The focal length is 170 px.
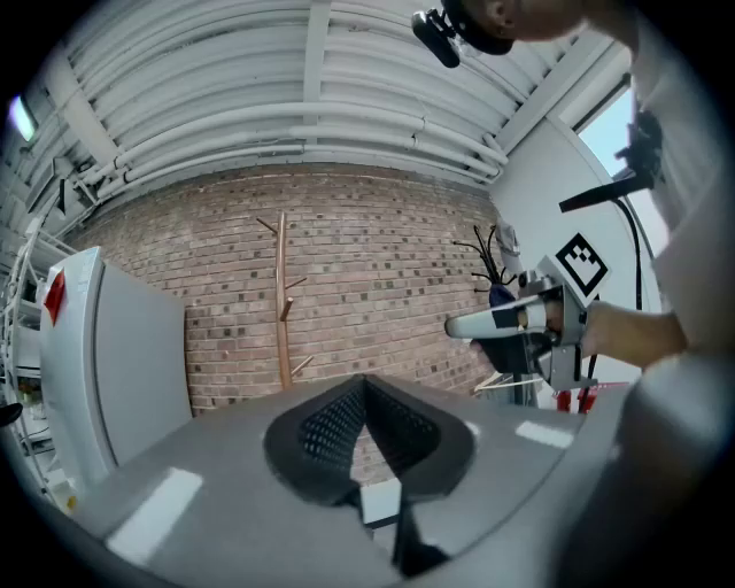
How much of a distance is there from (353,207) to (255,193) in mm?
674

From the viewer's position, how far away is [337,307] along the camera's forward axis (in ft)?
2.90

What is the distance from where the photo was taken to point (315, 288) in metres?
0.88

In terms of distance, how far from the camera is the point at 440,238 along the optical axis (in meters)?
1.21

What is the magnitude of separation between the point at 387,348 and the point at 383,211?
89.7cm

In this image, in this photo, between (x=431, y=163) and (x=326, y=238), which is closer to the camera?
(x=326, y=238)

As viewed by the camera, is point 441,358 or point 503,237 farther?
point 441,358

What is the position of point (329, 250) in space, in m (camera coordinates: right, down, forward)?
(-0.213, -0.236, 0.958)

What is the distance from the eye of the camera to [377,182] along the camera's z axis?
1222mm

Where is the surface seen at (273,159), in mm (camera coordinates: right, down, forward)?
(-719, -1039, 1051)

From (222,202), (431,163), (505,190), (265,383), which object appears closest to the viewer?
(265,383)

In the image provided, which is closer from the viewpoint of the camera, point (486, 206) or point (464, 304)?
point (464, 304)

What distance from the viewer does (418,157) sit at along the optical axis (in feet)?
4.04

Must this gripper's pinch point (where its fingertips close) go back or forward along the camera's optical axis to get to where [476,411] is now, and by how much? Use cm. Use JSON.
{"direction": "back", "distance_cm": 5.8}

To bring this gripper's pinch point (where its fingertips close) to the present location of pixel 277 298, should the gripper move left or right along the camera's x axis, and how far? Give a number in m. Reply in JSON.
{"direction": "left", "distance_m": 0.291}

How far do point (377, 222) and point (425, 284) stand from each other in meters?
0.51

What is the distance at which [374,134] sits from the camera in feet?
3.14

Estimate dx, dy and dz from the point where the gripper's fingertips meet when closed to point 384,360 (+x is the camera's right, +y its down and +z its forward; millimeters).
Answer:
(85, 303, 757)

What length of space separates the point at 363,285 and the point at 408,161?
1.30 m

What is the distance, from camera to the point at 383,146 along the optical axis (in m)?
1.13

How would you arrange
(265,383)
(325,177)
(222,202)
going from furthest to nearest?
(325,177) > (222,202) > (265,383)

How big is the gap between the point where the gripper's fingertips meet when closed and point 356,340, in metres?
0.78

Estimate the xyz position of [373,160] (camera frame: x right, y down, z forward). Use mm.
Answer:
(63, -1137, 1272)

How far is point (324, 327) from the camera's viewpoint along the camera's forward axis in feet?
2.76

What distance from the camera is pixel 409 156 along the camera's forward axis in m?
1.21

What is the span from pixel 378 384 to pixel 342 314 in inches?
31.48

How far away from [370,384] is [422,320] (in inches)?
37.25
